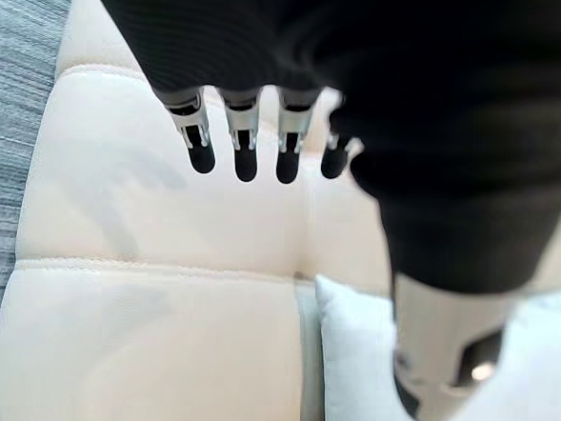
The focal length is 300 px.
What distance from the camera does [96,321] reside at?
0.24 metres

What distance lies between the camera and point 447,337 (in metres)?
0.06

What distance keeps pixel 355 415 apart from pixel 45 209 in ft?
1.15

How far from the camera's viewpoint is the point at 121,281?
0.814 feet

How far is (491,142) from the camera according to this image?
0.04m

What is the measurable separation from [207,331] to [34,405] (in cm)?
13.0

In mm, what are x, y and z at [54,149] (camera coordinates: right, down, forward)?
(-186, -50, 256)

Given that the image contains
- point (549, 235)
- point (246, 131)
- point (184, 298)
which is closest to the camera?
point (549, 235)

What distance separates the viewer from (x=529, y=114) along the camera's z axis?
42mm

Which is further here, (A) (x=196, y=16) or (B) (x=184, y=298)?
(B) (x=184, y=298)

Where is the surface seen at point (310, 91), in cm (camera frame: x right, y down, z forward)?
(1.0, -3.9, 9.9)

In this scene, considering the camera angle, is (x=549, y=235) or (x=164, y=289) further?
(x=164, y=289)

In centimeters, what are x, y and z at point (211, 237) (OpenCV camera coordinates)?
(-6.8, 2.7, 29.8)

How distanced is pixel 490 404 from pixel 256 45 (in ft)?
1.36

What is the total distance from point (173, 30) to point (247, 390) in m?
0.33

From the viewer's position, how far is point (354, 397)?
31.2 cm

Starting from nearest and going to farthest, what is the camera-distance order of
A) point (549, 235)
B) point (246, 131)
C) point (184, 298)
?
point (549, 235) → point (246, 131) → point (184, 298)

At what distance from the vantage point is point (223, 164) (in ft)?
1.04

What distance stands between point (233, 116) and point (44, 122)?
0.706 feet

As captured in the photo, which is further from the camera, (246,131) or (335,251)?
(335,251)

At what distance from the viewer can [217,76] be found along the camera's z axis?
3.47 inches

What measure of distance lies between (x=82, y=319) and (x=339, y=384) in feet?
0.87

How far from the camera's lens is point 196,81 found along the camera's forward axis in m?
0.09
